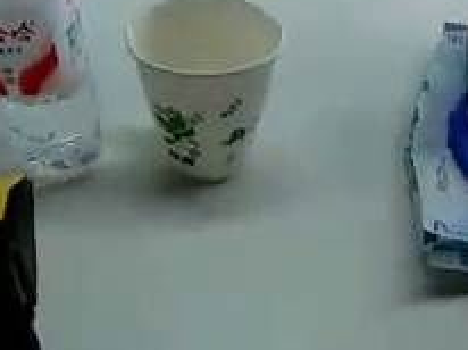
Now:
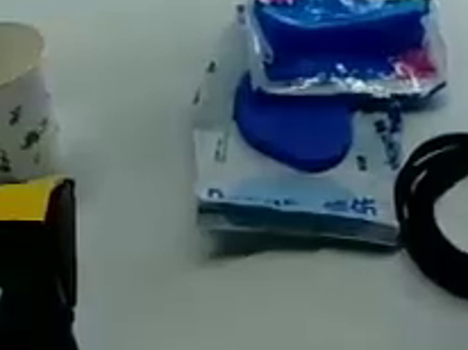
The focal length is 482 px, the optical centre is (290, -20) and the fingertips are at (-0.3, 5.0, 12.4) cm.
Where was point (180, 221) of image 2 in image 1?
[391, 250]
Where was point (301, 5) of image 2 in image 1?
out of view
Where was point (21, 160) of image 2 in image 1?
[214, 155]
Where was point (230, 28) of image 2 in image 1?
[440, 45]
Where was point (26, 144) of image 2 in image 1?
[228, 140]
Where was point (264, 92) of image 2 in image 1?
out of view
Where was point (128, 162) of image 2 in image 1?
[332, 175]
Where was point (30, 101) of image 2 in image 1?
[251, 94]
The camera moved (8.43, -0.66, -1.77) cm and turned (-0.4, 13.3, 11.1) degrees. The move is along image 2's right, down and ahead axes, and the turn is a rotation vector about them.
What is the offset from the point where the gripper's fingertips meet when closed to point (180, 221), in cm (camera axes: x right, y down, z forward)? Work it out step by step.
Same point in image 1: (391, 250)
Lens distortion: too large to triangulate
Depth ~ 23.4 cm
Right of the camera ~ -6.0 cm
Down from the camera ~ 13.1 cm
Offset = (right, down, depth) - fingertips = (-6.0, 13.1, 23.4) - (-0.3, 5.0, 12.4) = (-5.7, 8.1, 11.0) cm
Between the fingers? no
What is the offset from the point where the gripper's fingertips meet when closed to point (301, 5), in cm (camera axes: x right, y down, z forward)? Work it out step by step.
Same point in image 1: out of view, so can't triangulate
Depth ~ 36.6 cm
Right of the camera = (x - centre x) * depth / focal length = (301 - 290) * 36.6 / 482 = 0.8 cm
Down from the camera = (y - centre y) * depth / focal length = (5 - (-20)) * 36.6 / 482 = 1.9 cm
Offset = (right, down, depth) - fingertips = (0.8, 1.9, 36.6) - (-0.3, 5.0, 12.4) = (1.1, -3.1, 24.2) cm
Between the fingers? no
